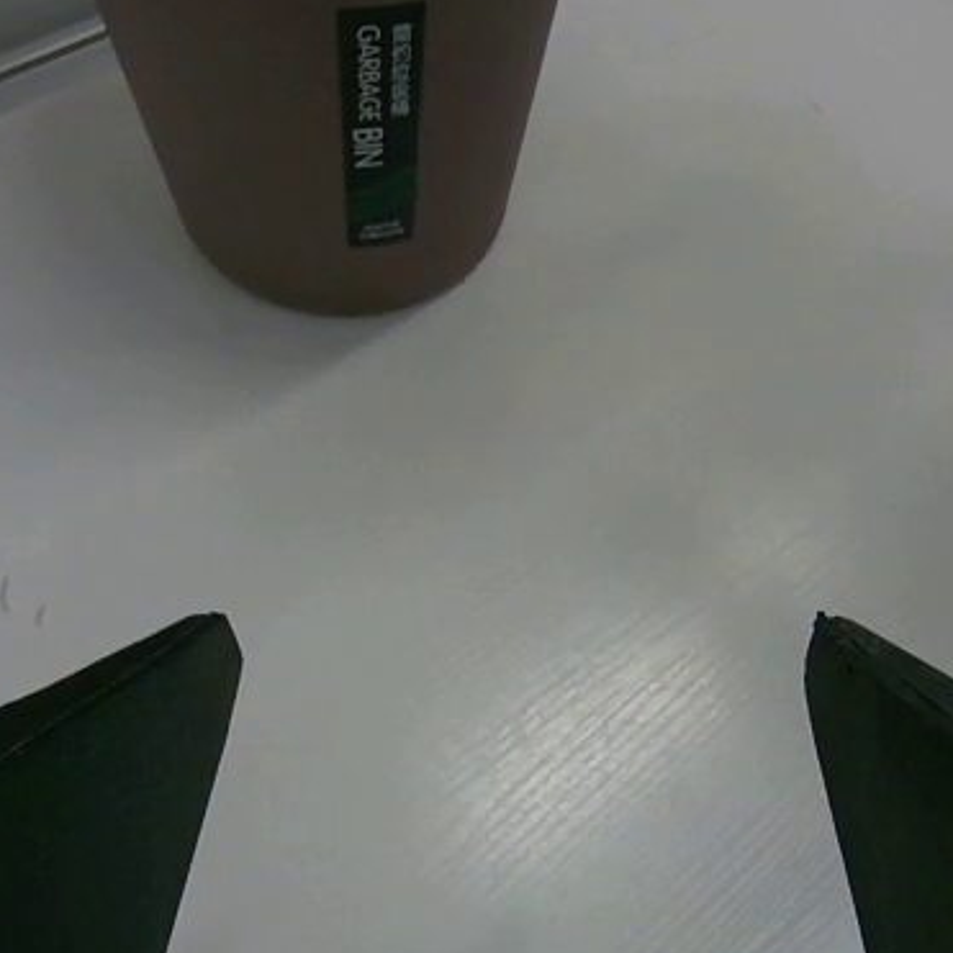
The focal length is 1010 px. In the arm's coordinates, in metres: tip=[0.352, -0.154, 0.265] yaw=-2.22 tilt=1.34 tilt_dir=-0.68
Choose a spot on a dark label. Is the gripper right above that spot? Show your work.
Dark label: pixel (384, 39)
Going straight down, the gripper lands at: (468, 872)
Gap right in the image ≈ -0.037 m
Gap up in the image ≈ 0.227 m
Image right, in the arm's axes = (cos(yaw), sin(yaw)) = (cos(-2.22), sin(-2.22)) = (-0.605, -0.797)
Image up, in the arm's axes = (-sin(yaw), cos(yaw)) = (0.797, -0.605)
Move = gap right × image right + gap up × image up = -0.037 × (-0.605, -0.797) + 0.227 × (0.797, -0.605) = (0.203, -0.108) m
Goal = tip + move = (0.352, -0.154) + (0.203, -0.108) = (0.555, -0.262) m
Distance to move = √(0.203² + (-0.108)²) = 0.230 m
Lined up (within 0.02 m)? 0.230 ≥ 0.02, so no
